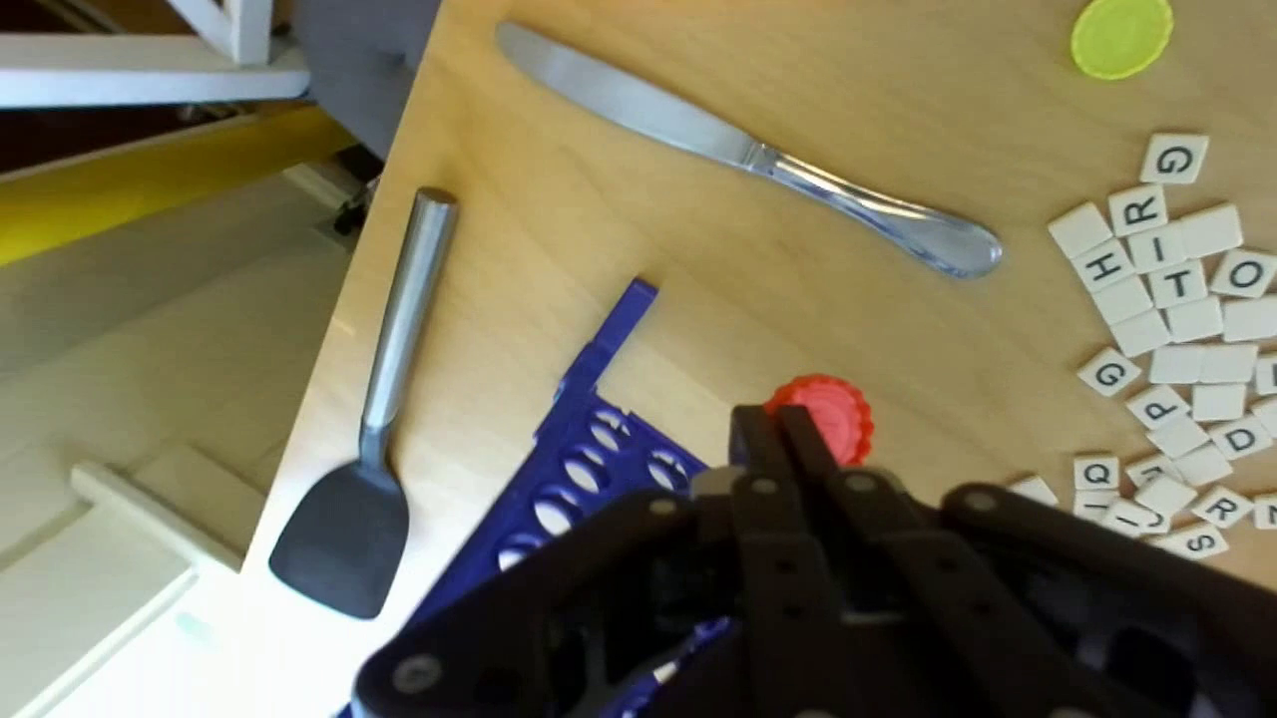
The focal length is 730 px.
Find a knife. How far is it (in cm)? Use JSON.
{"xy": [946, 240], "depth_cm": 32.6}
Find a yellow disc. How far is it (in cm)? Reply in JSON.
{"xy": [1137, 36], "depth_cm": 27.0}
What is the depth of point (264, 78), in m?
0.643
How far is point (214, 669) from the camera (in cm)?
72.0
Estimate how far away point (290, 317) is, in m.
1.059
